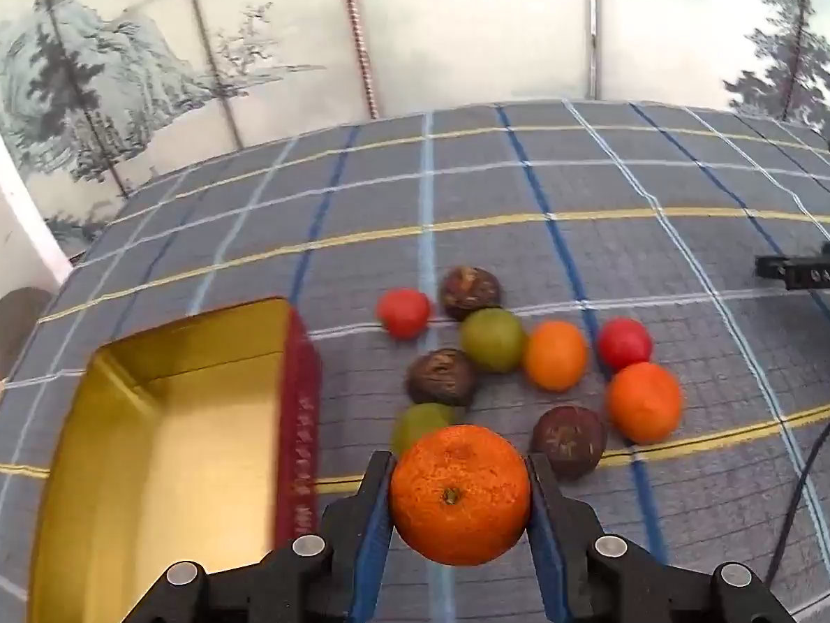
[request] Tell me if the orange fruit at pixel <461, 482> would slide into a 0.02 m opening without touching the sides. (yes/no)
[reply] No
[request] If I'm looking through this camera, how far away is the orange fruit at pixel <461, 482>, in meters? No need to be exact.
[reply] 0.09 m
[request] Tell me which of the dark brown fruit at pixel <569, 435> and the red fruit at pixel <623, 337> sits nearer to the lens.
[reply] The dark brown fruit
